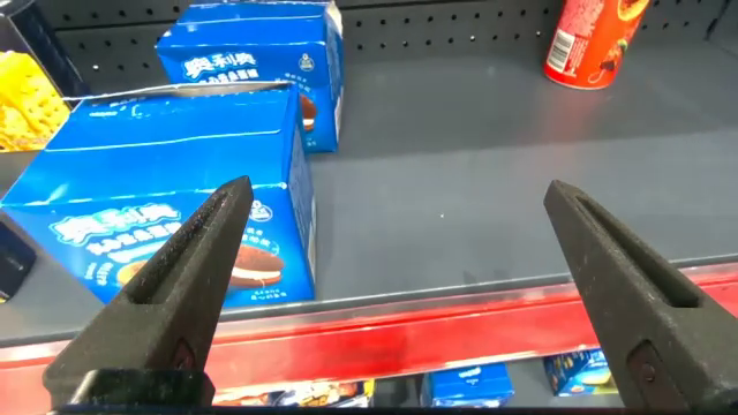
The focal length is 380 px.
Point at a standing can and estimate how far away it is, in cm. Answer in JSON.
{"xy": [588, 40], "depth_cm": 32.2}
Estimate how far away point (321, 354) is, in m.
0.209
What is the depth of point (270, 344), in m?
0.202
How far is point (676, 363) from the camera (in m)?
0.068
